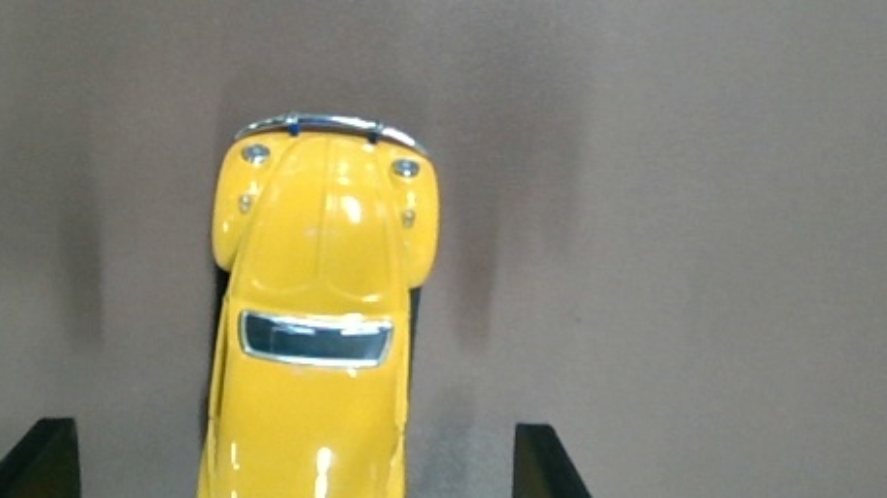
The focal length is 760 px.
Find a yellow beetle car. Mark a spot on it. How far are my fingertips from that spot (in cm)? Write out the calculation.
Where the fingertips would meet: at (303, 440), depth ≈ 16.4 cm
Yellow beetle car: at (329, 197), depth ≈ 14.7 cm
Ahead = object depth - fingertip depth = 14.7 - 16.4 = -1.7 cm
Right of the fingertips ≈ 0.6 cm
Down from the fingertips ≈ -5.4 cm
Straight-line distance = sqrt(ahead^2 + right^2 + down^2) = sqrt((-1.7)^2 + 0.6^2 + (-5.4)^2) = 5.7 cm
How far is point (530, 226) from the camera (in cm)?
17.4
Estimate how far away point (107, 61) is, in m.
0.167
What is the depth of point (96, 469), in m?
0.179
